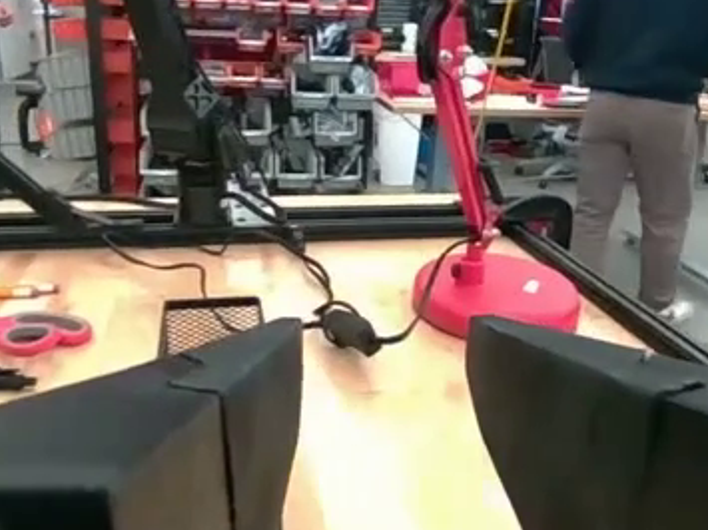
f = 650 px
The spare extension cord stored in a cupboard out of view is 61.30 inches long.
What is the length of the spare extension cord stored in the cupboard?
The spare extension cord is 61.30 inches long.
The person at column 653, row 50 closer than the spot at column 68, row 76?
Yep
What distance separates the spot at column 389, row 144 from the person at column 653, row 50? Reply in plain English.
The distance is about 1.11 m.
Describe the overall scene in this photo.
A dark two-fingered gripper reaches over a light wooden work surface holding a desk lamp, scissors, a mesh item and some black cables. Behind it is a workshop with racks of storage bins and another workbench. Someone is standing on the right, with their head out of frame.
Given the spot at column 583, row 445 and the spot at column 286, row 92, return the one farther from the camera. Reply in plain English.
It would be the spot at column 286, row 92.
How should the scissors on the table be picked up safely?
Grip them by the handles with the blades kept closed and pointed away from people.
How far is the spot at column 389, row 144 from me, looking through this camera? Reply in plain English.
Approximately 2.71 m.
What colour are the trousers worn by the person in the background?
Greyish brown
